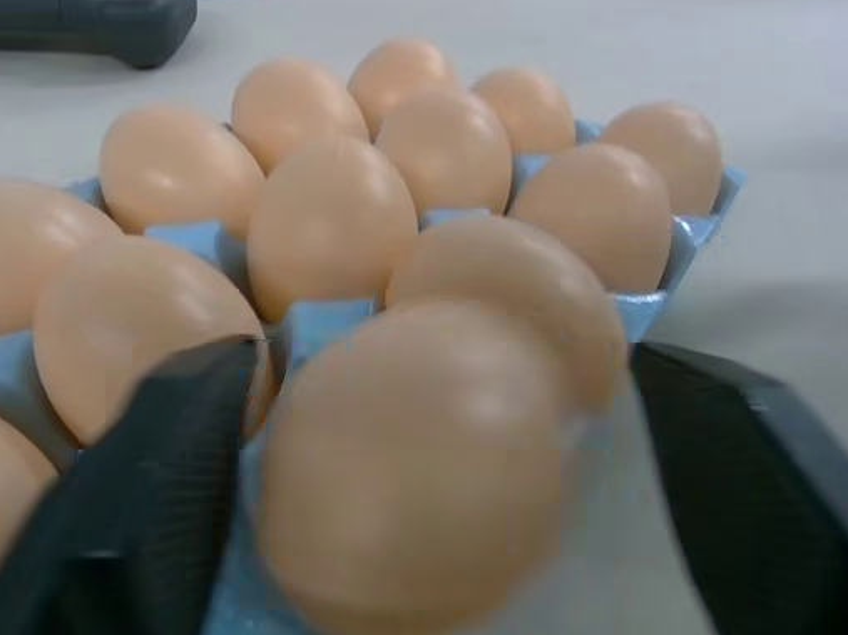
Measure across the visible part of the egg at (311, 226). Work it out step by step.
True size ~ 4.0 cm
Edges: (249, 242), (411, 202)
Size in the image = sqrt((411 - 249)**2 + (242 - 202)**2) = 167 px
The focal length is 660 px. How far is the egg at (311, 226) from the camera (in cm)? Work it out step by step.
Distance from the camera = focal length * true size / size in the image = 660 * 4.0 / 167 = 15.8 cm
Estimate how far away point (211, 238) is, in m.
0.161
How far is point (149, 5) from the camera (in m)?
0.338
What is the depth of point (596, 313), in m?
0.110
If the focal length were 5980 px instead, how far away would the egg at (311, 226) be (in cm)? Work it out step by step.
Distance from the camera = focal length * true size / size in the image = 5980 * 4.0 / 167 = 143.2 cm
